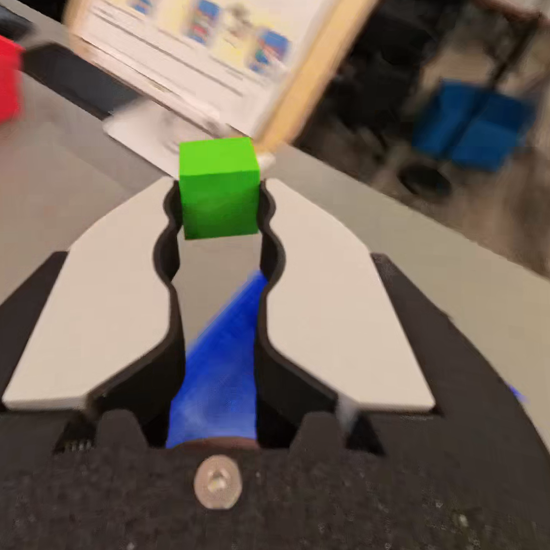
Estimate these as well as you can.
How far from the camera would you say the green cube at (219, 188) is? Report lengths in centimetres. 11.8
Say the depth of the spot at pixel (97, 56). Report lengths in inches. 15.8
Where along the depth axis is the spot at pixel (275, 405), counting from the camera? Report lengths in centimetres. 8.1
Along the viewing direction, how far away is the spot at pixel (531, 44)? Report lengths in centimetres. 387.1
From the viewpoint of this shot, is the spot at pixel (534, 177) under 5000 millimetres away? Yes
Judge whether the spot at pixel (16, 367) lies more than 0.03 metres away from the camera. Yes
